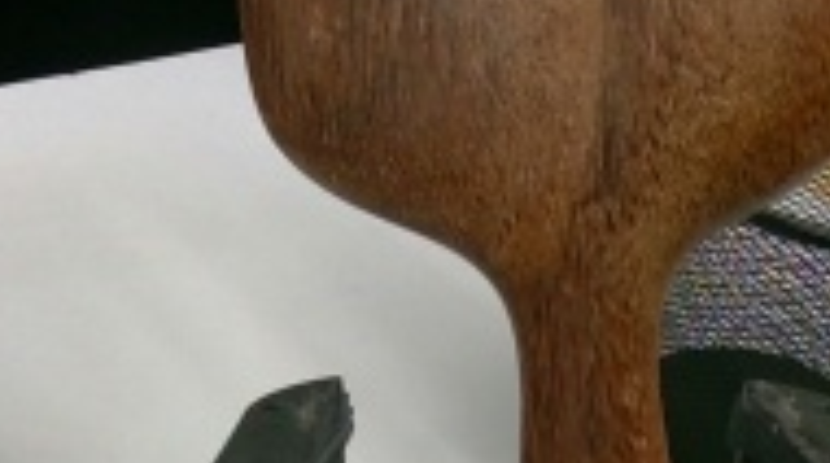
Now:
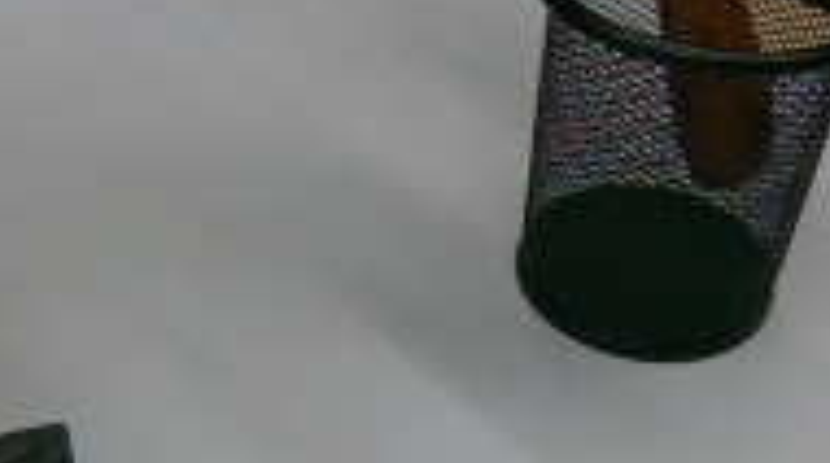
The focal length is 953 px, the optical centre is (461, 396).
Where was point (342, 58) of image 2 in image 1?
hidden
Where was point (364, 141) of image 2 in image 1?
[475, 288]
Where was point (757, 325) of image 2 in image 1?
out of view
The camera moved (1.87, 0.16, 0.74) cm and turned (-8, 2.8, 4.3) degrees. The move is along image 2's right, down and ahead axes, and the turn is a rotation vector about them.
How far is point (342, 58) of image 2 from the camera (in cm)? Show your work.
In image 1: hidden, so can't triangulate
Depth by eye ≈ 39.4 cm
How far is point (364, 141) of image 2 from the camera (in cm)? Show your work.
In image 1: (475, 288)
Lens distortion: small
Without the rotation = (475, 288) rotated by (8, -2.8, -4.3) degrees = (415, 151)
Parallax in x = 415 - 364 = 51 px
Pixels from centre = 415 - 461 = -46 px
Depth = (focal length × move right - pixels from centre × move ahead) / parallax = (953 × 1.87 - (-46) × 0.74) / 51 = (1782.11 - (-34.04)) / 51 = 1816.15 / 51 = 35.6 cm
